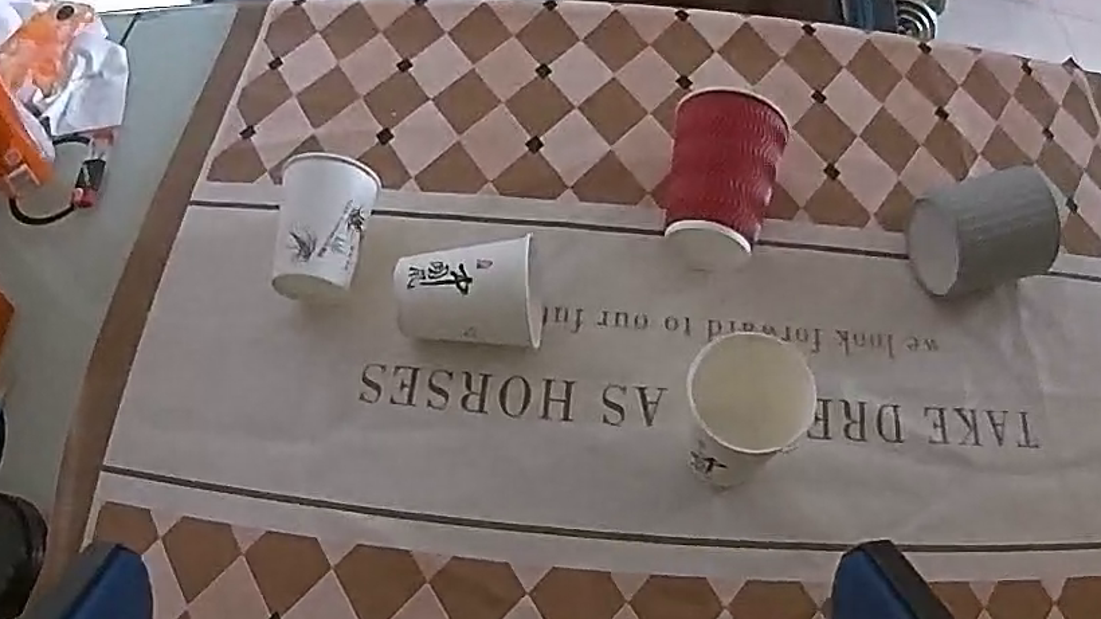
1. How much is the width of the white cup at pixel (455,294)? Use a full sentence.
The white cup at pixel (455,294) has a width of 59mm.
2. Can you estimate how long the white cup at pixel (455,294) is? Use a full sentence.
The longest measurement of the white cup at pixel (455,294) is around 90mm.
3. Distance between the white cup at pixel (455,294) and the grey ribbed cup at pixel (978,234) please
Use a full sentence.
The white cup at pixel (455,294) and the grey ribbed cup at pixel (978,234) sit about 362mm from each other.
